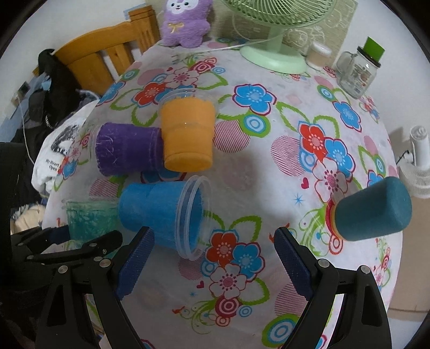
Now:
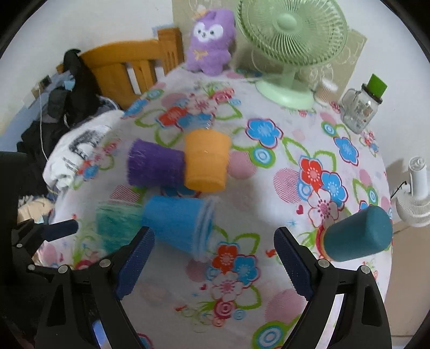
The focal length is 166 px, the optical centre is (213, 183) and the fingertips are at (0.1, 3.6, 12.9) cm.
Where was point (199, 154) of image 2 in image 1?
[176, 127]
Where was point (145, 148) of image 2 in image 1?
[114, 131]
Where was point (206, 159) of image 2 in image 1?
[186, 132]
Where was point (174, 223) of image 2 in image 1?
[152, 216]
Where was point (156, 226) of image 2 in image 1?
[134, 220]
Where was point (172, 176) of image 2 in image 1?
[149, 158]
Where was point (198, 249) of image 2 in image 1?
[183, 242]
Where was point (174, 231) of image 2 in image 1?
[154, 223]
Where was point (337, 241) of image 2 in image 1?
[351, 219]
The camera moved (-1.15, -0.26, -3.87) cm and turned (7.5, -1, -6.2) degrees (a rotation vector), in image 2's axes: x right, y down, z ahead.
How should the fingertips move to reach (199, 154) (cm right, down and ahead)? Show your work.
Same point in image 1: (176, 127)
Lens distortion: small
Corrected for the turn = (176, 127) rotated by (-7.5, 1, 6.2) degrees = (185, 147)
Shift in x = 185 - 199 = -14 px
Pixels from centre = 185 - 213 = -28 px
Depth = (focal length * move right - pixels from centre * move ahead) / shift = (166 * (-1.15) - (-28) * (-3.87)) / (-14) = (-190.9 - 108.36) / (-14) = -299.26 / (-14) = 21.4 cm
Right of the camera = (x - centre x) * depth / focal length = (199 - 213) * 21.4 / 166 = -1.8 cm
Down from the camera = (y - centre y) * depth / focal length = (154 - 183) * 21.4 / 166 = -3.7 cm
From the fingertips = (right, down, depth) - fingertips = (-1.8, -3.7, 21.4) - (0.1, 3.6, 12.9) = (-1.9, -7.3, 8.5) cm
Between the fingers? no
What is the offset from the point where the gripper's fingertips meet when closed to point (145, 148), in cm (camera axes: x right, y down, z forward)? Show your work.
Same point in image 1: (114, 131)
Lens distortion: too large to triangulate
Depth ≈ 20.0 cm
Right of the camera ≈ -9.0 cm
Down from the camera ≈ -4.6 cm
From the fingertips = (right, down, depth) - fingertips = (-9.0, -4.6, 20.0) - (0.1, 3.6, 12.9) = (-9.1, -8.2, 7.1) cm
Between the fingers? no
